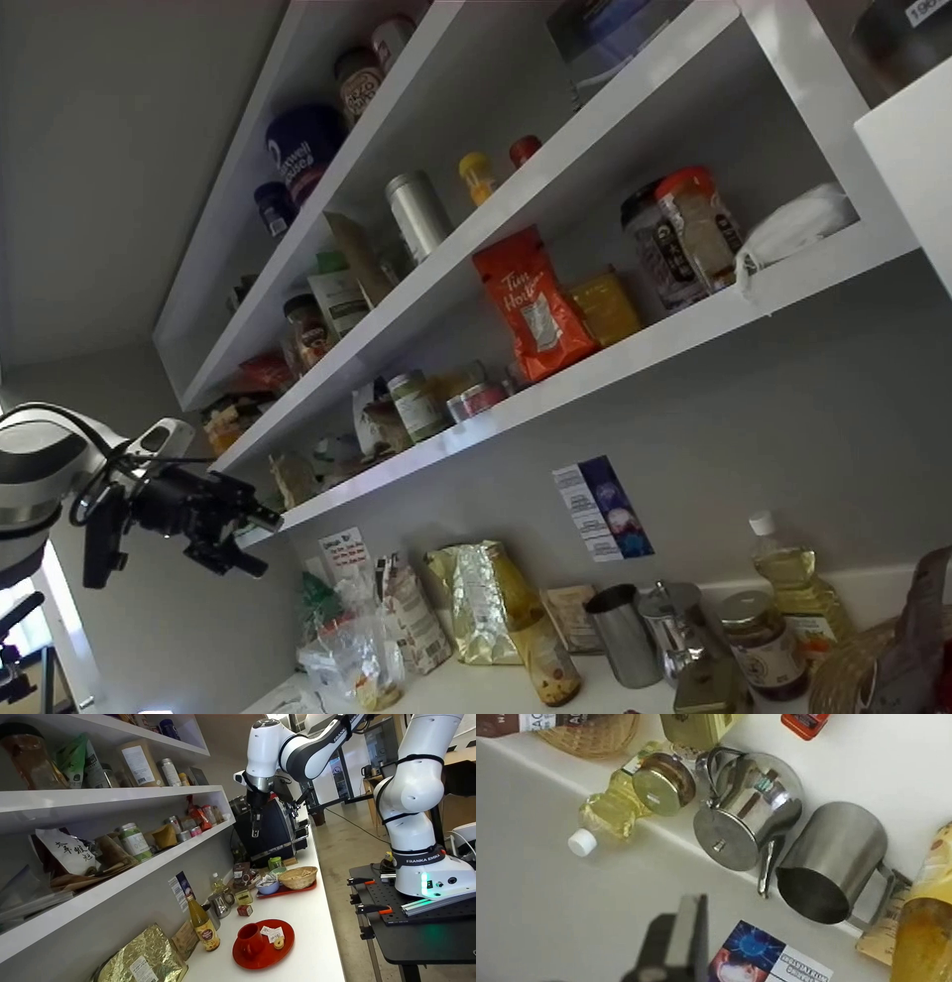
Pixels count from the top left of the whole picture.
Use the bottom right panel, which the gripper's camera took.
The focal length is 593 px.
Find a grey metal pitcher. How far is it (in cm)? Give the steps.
Position in the image: (839, 844)
Endpoints: (811, 920), (878, 819)
Size in the image = sqrt((878 - 811)^2 + (920 - 819)^2) = 121 px
Physical size ≈ 15.3 cm
Distance from the camera = focal length * physical size / size in the image = 593 * 15.3 / 121 = 75.0 cm
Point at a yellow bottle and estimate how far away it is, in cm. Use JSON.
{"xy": [938, 926], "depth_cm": 59.4}
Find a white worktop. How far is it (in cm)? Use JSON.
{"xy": [904, 747], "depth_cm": 66.6}
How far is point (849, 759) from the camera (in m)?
0.72
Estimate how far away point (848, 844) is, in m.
0.70
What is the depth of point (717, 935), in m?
0.73
